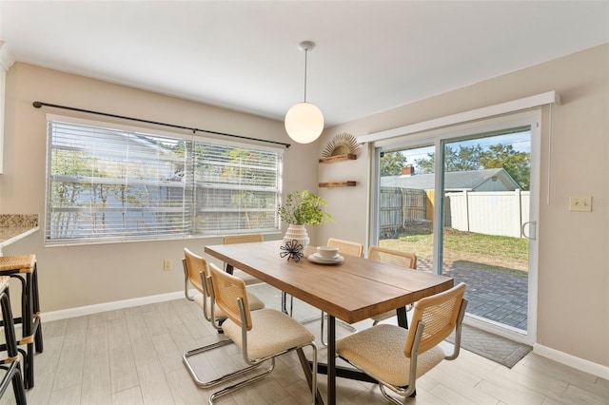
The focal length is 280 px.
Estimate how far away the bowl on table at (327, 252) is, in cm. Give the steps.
Edge pixels: (317, 252), (338, 252)
Actual size ~ 15.3 cm
Size in the image = 338 - 317 = 21 px
Distance from the camera = focal length * actual size / size in the image = 280 * 15.3 / 21 = 204.0 cm
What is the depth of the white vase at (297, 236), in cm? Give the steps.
Edge pixels: (286, 231), (310, 242)
Actual size ~ 20.7 cm
Size in the image = sqrt((310 - 286)**2 + (242 - 231)**2) = 26 px
Distance from the camera = focal length * actual size / size in the image = 280 * 20.7 / 26 = 222.9 cm
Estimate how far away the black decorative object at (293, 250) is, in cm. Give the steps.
Edge pixels: (279, 253), (303, 253)
Actual size ~ 18.6 cm
Size in the image = 303 - 279 = 24 px
Distance from the camera = focal length * actual size / size in the image = 280 * 18.6 / 24 = 217.0 cm
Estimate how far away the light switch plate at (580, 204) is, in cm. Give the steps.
Edge pixels: (569, 204), (592, 204)
Actual size ~ 17.5 cm
Size in the image = 592 - 569 = 23 px
Distance from the camera = focal length * actual size / size in the image = 280 * 17.5 / 23 = 213.0 cm
